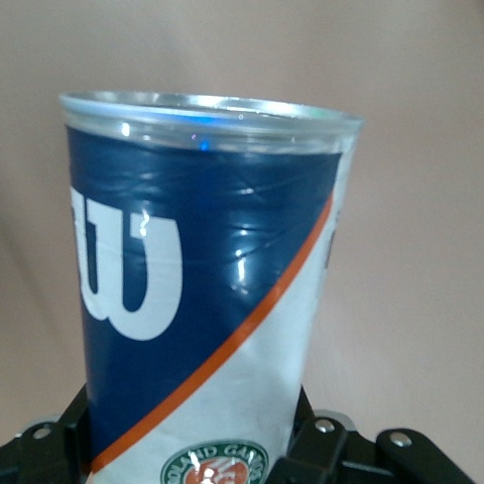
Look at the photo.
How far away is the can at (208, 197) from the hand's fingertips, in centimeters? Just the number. 10.4
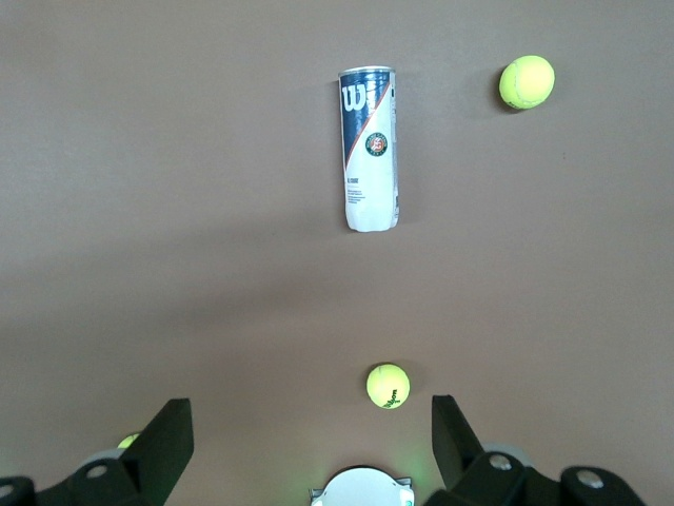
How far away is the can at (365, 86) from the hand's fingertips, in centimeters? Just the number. 44.4
